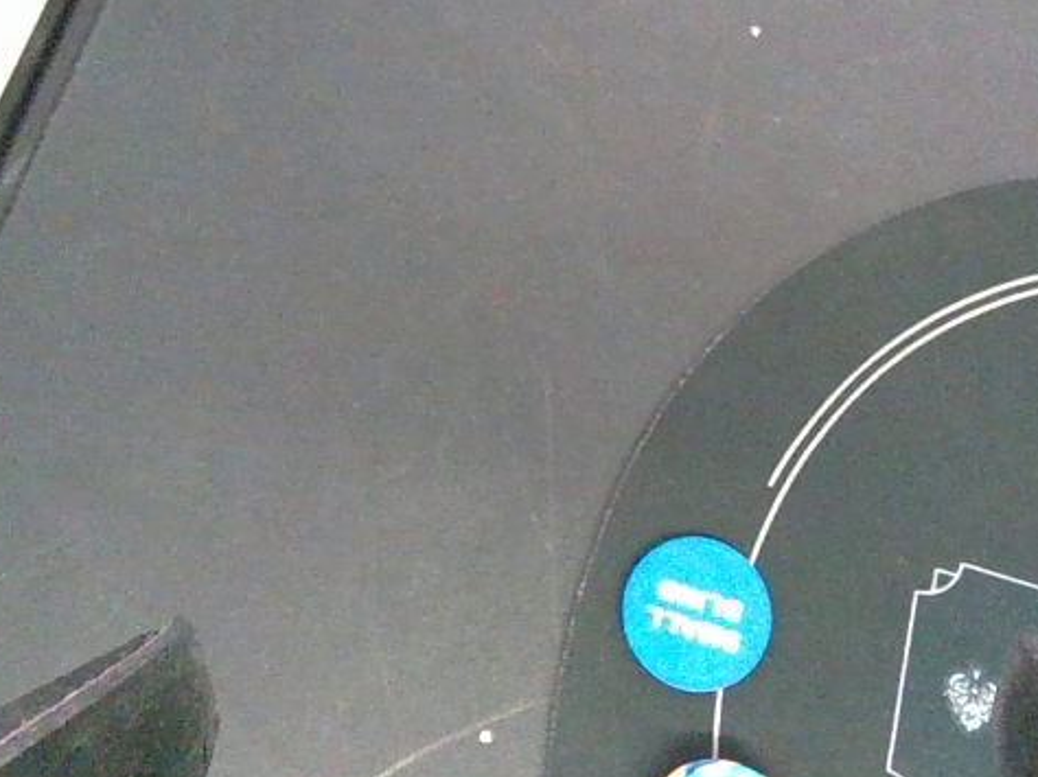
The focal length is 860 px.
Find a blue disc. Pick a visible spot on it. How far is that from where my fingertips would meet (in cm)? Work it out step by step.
Where the fingertips would meet: at (606, 683), depth ≈ 9.6 cm
Blue disc: at (697, 609), depth ≈ 27.5 cm
Ahead = object depth - fingertip depth = 27.5 - 9.6 = 17.9 cm
Right of the fingertips ≈ 3.0 cm
Down from the fingertips ≈ 3.8 cm
Straight-line distance = √(ahead² + right² + down²) = √(17.9² + 3.0² + 3.8²) = 18.5 cm
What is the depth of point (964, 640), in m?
0.283
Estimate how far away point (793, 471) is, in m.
0.300
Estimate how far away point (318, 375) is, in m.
0.300
